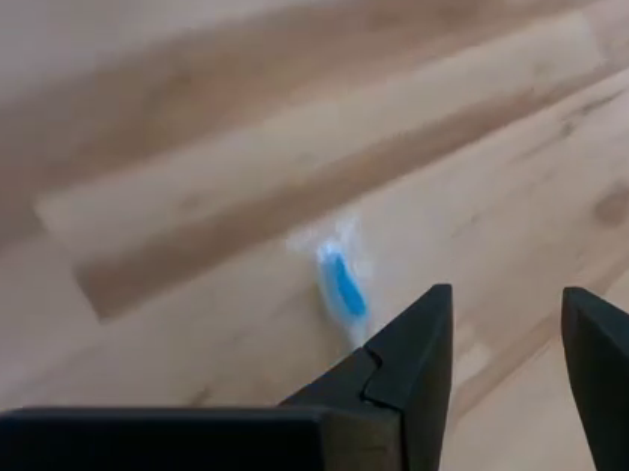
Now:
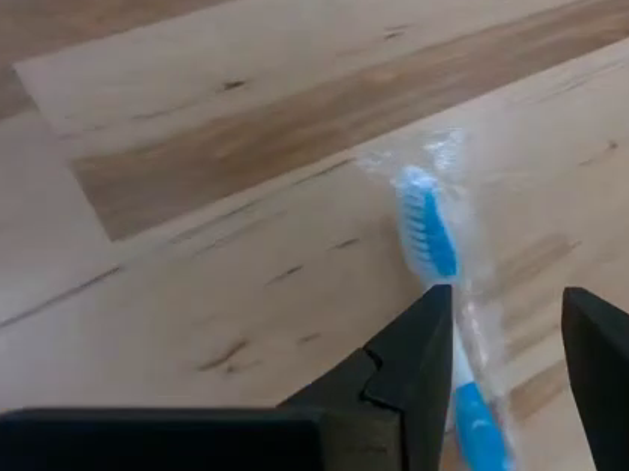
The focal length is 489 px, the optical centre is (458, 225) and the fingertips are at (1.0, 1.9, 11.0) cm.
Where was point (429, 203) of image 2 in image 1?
[341, 266]
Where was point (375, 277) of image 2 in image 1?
[305, 331]
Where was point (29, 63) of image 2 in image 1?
[49, 200]
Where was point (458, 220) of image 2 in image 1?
[364, 276]
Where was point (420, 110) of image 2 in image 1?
[328, 204]
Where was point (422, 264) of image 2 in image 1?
[340, 310]
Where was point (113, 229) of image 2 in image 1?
[102, 311]
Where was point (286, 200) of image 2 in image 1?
[235, 278]
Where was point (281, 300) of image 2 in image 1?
[235, 354]
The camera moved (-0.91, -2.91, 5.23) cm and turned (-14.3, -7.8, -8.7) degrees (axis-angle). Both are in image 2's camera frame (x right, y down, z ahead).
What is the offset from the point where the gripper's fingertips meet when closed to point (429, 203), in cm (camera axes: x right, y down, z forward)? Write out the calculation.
Match in image 1: (341, 266)
Lens distortion: small
Without the rotation = (341, 266) rotated by (14.3, 7.8, 8.7) degrees = (413, 131)
Shift in y = 131 - 203 = -72 px
Pixels from centre = 131 - 225 = -94 px
Depth = (focal length × move down - pixels from centre × move ahead) / shift = (489 × (-2.91) - (-94) × 5.23) / (-72) = (-1422.99 - (-491.62)) / (-72) = -931.37 / (-72) = 12.9 cm
Right of the camera = (x - centre x) × depth / focal length = (429 - 458) × 12.9 / 489 = -0.8 cm
Down from the camera = (y - centre y) × depth / focal length = (203 - 225) × 12.9 / 489 = -0.6 cm
From the fingertips = (right, down, depth) - fingertips = (-0.8, -0.6, 12.9) - (1.0, 1.9, 11.0) = (-1.8, -2.5, 1.9) cm
If I closed now, would that point be between the fingertips? no
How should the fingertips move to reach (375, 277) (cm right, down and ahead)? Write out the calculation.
Match in image 1: (305, 331)
Lens distortion: small
Without the rotation = (305, 331) rotated by (14.3, 7.8, 8.7) degrees = (373, 188)
Shift in y = 188 - 277 = -89 px
Pixels from centre = 188 - 225 = -37 px
Depth = (focal length × move down - pixels from centre × move ahead) / shift = (489 × (-2.91) - (-37) × 5.23) / (-89) = (-1422.99 - (-193.51)) / (-89) = -1229.48 / (-89) = 13.8 cm
Right of the camera = (x - centre x) × depth / focal length = (375 - 458) × 13.8 / 489 = -2.3 cm
Down from the camera = (y - centre y) × depth / focal length = (277 - 225) × 13.8 / 489 = 1.5 cm
From the fingertips = (right, down, depth) - fingertips = (-2.3, 1.5, 13.8) - (1.0, 1.9, 11.0) = (-3.3, -0.4, 2.8) cm
If I closed now, would that point be between the fingertips? no
